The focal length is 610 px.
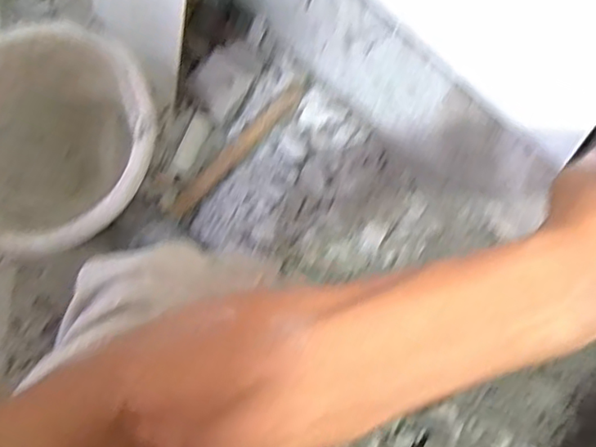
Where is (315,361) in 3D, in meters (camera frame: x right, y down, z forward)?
(0.008, 0.062, 0.280)

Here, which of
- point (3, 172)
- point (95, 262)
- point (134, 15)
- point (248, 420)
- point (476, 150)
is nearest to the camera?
point (248, 420)

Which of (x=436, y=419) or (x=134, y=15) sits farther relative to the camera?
(x=134, y=15)

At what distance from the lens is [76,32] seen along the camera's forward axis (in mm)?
707

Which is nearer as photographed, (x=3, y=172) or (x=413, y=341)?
(x=413, y=341)

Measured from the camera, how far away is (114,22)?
34.74 inches

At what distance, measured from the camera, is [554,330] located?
0.948 feet

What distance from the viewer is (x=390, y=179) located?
758mm

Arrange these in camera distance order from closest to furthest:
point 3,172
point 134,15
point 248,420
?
point 248,420, point 3,172, point 134,15

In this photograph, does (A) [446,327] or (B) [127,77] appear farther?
(B) [127,77]

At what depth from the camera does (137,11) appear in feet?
2.64

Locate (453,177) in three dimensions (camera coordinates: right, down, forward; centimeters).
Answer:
(17.5, -5.3, 67.8)

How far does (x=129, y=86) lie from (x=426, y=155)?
34.3cm

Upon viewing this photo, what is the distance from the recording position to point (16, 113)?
0.73 metres

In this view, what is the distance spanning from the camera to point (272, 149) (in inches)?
31.04

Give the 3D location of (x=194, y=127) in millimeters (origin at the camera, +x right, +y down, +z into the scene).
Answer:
(-139, -131, 813)

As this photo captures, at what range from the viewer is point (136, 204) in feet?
2.59

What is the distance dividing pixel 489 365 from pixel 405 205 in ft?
1.57

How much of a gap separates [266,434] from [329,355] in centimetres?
4.6

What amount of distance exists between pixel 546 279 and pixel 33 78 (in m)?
0.65

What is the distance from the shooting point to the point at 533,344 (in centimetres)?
28.9

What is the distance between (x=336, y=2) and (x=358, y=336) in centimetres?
46.9

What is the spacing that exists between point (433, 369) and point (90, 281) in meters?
0.24
